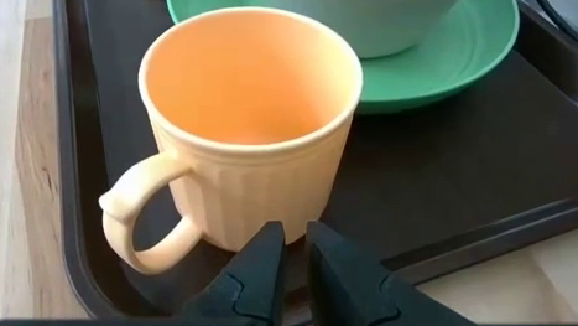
How far off is the point at x=230, y=211 from whoever took this picture? Round it. Don't use digits.

Sixteen centimetres.

nearer the camera? the point at x=29, y=201 or the point at x=161, y=145

The point at x=161, y=145.

When you look at this picture and think about how far things are from the camera, which would you say is nearer, the point at x=144, y=97 or the point at x=115, y=176?

The point at x=144, y=97.

What distance is the point at x=240, y=68 from the camera at? Round it. Don't use digits.

Twenty centimetres.

depth of the point at x=84, y=91
Round it. Don't use digits.

Twenty-seven centimetres.

